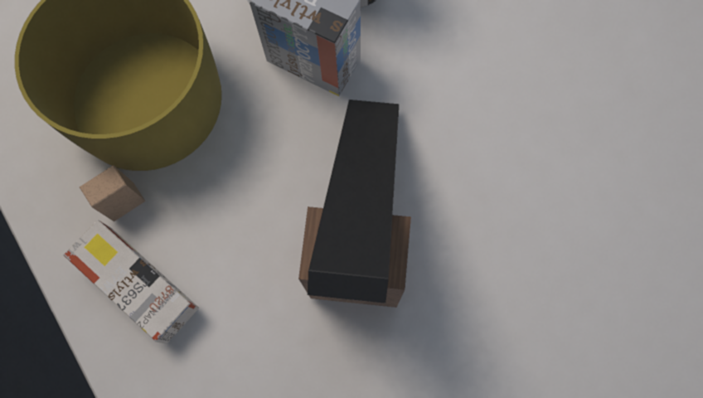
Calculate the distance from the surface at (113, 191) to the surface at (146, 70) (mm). Roughly 141 mm.
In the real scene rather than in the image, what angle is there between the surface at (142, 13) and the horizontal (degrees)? Roughly 86 deg.
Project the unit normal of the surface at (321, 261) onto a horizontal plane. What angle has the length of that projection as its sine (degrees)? Roughly 44 deg.
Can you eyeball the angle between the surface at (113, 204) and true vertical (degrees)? Roughly 0 deg.
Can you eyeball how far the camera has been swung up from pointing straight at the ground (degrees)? Roughly 15 deg.
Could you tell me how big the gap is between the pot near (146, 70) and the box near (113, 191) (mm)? Roughly 8 mm.
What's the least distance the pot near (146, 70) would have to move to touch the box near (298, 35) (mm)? Roughly 42 mm.
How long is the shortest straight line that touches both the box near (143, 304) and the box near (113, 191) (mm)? Roughly 6 mm.
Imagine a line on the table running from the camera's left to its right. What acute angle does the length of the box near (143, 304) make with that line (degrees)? Roughly 40 deg.
